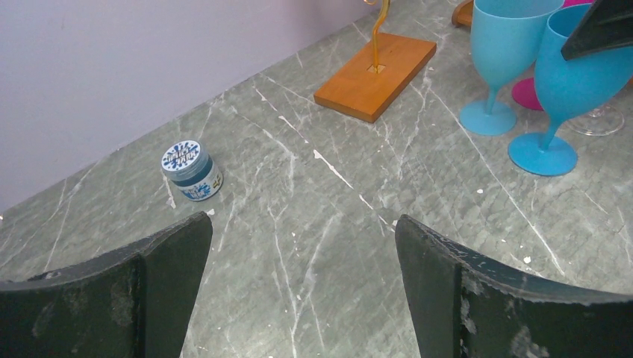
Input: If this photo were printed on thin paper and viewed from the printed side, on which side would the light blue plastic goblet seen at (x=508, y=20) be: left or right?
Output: right
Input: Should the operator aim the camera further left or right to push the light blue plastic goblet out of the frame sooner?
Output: left
